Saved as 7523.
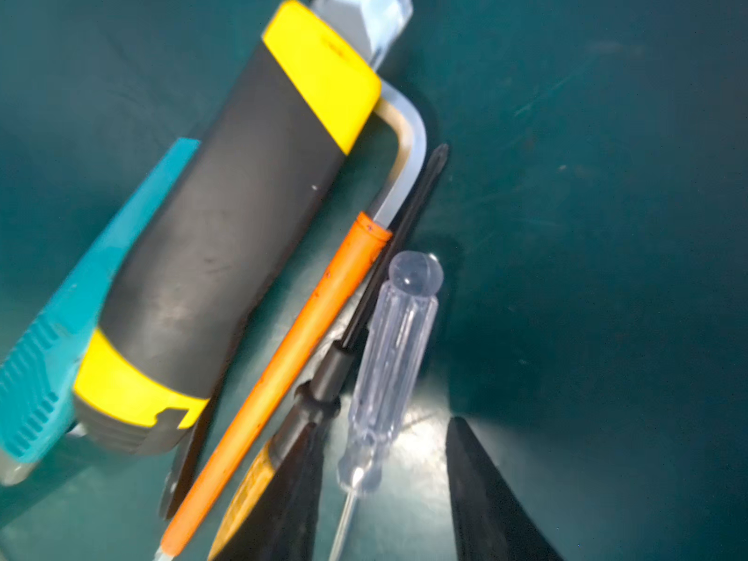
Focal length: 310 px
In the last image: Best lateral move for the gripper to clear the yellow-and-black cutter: right.
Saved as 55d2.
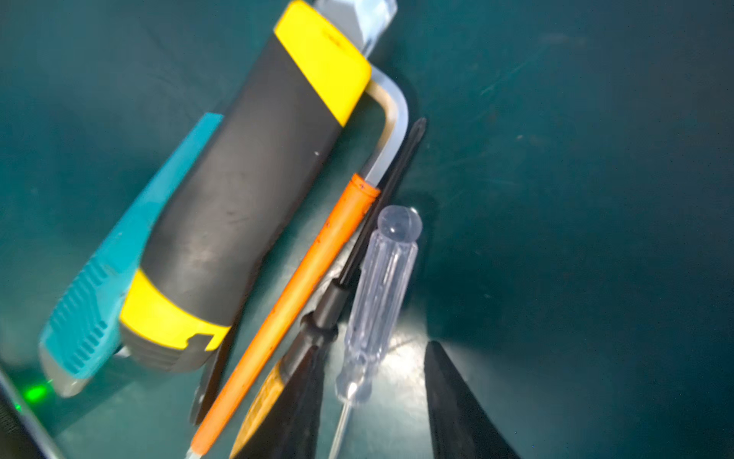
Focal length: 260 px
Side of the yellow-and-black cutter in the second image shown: left.
